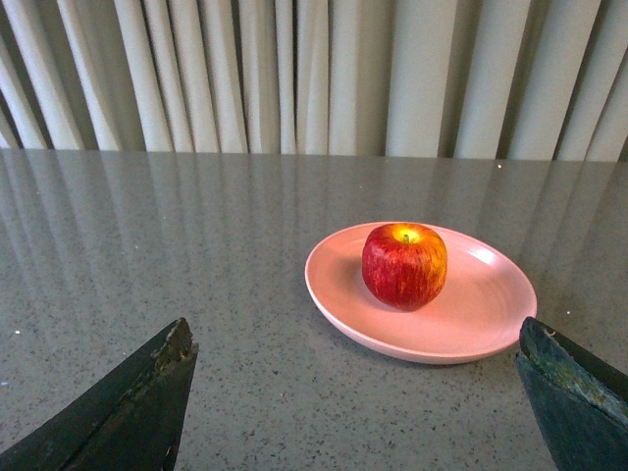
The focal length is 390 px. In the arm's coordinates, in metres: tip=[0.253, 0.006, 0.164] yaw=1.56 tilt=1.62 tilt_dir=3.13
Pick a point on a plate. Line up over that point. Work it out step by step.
Plate: pixel (481, 314)
Where the gripper would land: below the image
Offset right in the image: about 0.138 m
Offset up in the image: about 0.184 m
Image right, in the arm's axes = (cos(yaw), sin(yaw)) = (cos(1.56), sin(1.56)) = (0.011, 1.000)
Image up, in the arm's axes = (-sin(yaw), cos(yaw)) = (-1.000, 0.011)
Move = offset right * image right + offset up * image up = 0.138 * (0.011, 1.000) + 0.184 * (-1.000, 0.011) = (-0.182, 0.140) m
Target = tip + move = (0.253, 0.006) + (-0.182, 0.140) = (0.071, 0.146) m
Length of the move = sqrt((-0.182)^2 + 0.140^2) = 0.230 m
Lined up already (within 0.02 m)? 0.230 >= 0.02, so no
